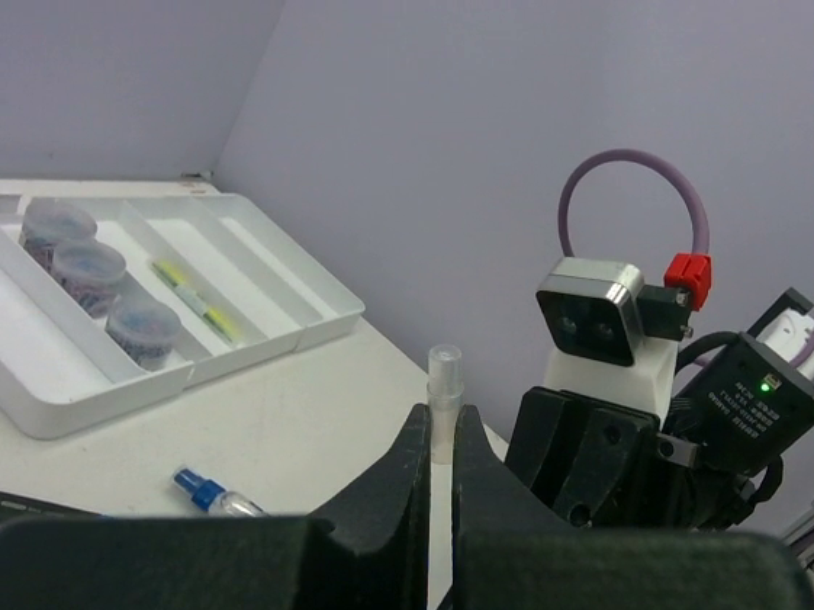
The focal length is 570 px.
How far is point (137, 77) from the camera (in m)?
0.72
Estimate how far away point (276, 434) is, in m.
0.58
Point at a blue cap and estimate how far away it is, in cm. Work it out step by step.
Pixel: (205, 490)
Edge pixels: (180, 469), (213, 500)
Apparent size = √((213 − 180)² + (500 − 469)²) = 45 px
Actual size ≈ 3.7 cm
Distance from the camera = focal length × actual size / apparent size = 570 × 3.7 / 45 = 46.9 cm
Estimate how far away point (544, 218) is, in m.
0.77
